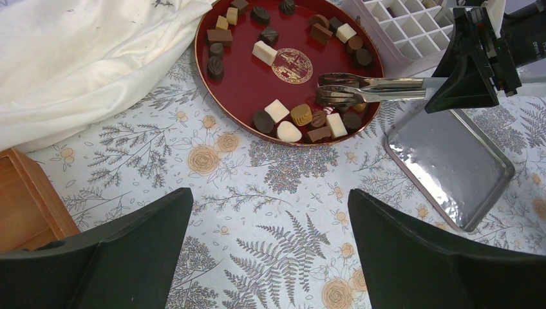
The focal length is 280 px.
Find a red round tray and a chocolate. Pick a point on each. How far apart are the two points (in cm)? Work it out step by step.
Red round tray: at (251, 86), depth ≈ 41.1 cm
Chocolate: at (215, 65), depth ≈ 39.2 cm
Offset across the image ≈ 5.6 cm
Depth offset = 41.1 - 39.2 = 1.9 cm
Distance = √(offset across the image² + depth offset²) = √(5.6² + 1.9²) = 5.9 cm
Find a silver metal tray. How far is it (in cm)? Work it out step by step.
Location: (456, 165)
Edge pixels: (410, 117), (492, 205)
Apparent size = √((492 - 410)² + (205 - 117)²) = 120 px
True size ≈ 18.8 cm
Depth = focal length × true size / apparent size = 280 × 18.8 / 120 = 43.9 cm
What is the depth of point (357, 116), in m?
0.414
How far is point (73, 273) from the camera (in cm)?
6.2
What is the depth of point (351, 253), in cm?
35.7
